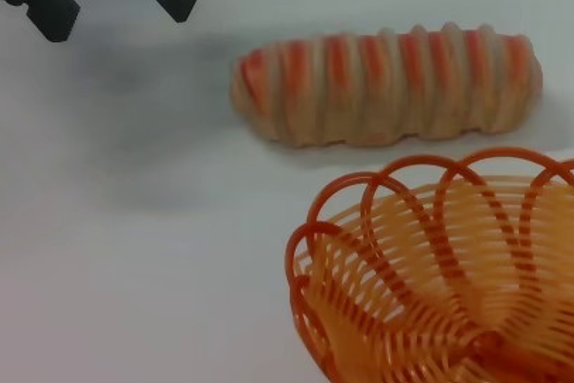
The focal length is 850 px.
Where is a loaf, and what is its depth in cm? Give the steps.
Location: (389, 86)
Edge pixels: (232, 102), (542, 72)
Span in the image = √((542 - 232)² + (102 - 72)²) = 311 px
Real span ≈ 14.9 cm
Depth = focal length · real span / span in the image = 850 · 14.9 / 311 = 40.7 cm
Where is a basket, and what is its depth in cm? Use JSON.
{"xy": [559, 301], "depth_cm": 31.6}
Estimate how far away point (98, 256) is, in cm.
34.8
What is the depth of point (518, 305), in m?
0.314
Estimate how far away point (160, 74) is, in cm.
47.2
